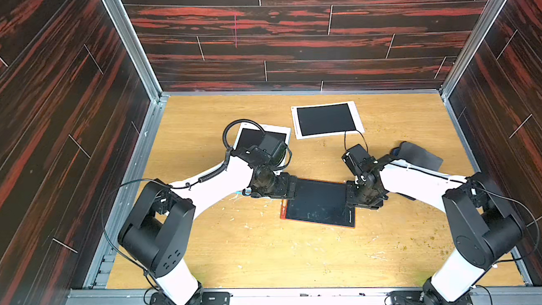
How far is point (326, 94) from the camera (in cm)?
123.7
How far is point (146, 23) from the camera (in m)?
1.006
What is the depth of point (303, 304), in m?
0.767
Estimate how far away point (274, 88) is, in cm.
124.8
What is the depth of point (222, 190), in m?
0.562
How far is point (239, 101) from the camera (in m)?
1.222
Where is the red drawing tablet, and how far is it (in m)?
(322, 204), 0.909 m
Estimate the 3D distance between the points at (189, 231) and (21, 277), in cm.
45.3
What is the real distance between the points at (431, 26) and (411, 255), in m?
0.729
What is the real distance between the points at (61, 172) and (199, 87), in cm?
59.9
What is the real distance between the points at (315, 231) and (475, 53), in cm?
84.1
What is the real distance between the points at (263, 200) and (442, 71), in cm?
84.6
